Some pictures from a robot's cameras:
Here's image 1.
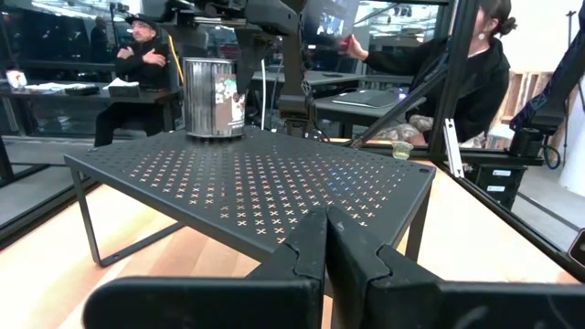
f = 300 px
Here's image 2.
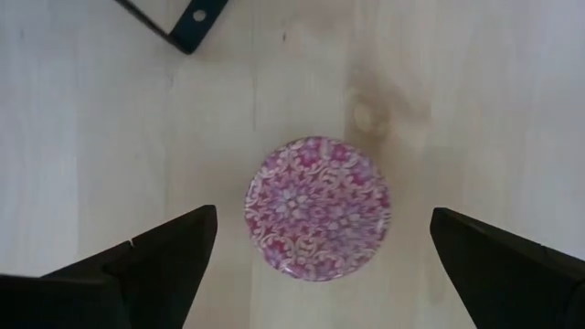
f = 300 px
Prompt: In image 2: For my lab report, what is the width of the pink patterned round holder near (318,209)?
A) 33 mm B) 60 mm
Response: B) 60 mm

